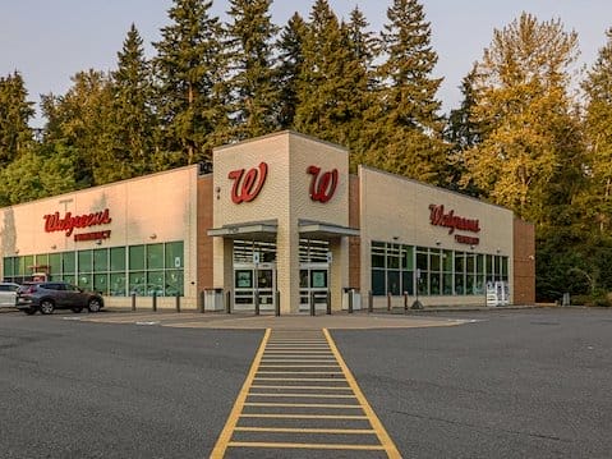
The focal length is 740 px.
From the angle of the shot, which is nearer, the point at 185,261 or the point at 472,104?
the point at 185,261

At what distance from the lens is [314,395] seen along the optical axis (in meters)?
10.0

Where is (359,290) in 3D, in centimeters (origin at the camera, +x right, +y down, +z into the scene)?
(263, 302, 3630)

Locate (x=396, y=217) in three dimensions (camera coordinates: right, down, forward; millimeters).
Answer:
(4918, -625, 40170)

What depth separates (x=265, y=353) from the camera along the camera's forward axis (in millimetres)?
15565

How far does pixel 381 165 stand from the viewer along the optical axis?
6173cm

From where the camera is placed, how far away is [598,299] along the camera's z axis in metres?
51.4

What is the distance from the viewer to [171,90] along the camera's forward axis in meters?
67.3

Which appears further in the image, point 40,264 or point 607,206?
point 607,206

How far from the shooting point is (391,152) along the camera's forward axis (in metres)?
63.3

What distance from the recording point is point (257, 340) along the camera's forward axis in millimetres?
18796

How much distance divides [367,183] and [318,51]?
115 feet

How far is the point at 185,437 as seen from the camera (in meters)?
7.32

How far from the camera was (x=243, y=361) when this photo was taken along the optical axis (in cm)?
1410

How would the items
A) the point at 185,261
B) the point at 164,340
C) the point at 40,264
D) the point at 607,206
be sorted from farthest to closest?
the point at 607,206 → the point at 40,264 → the point at 185,261 → the point at 164,340

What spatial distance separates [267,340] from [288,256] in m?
13.9

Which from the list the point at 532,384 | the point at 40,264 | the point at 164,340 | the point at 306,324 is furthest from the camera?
the point at 40,264

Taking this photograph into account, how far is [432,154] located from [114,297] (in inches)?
1377

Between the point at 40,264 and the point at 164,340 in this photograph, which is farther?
the point at 40,264

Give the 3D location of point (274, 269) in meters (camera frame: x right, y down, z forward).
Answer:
(-1.53, 1.89, 35.16)

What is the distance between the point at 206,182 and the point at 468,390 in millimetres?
28228

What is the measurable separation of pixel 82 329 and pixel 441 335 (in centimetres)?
1105

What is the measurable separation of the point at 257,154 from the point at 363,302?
29.9 ft
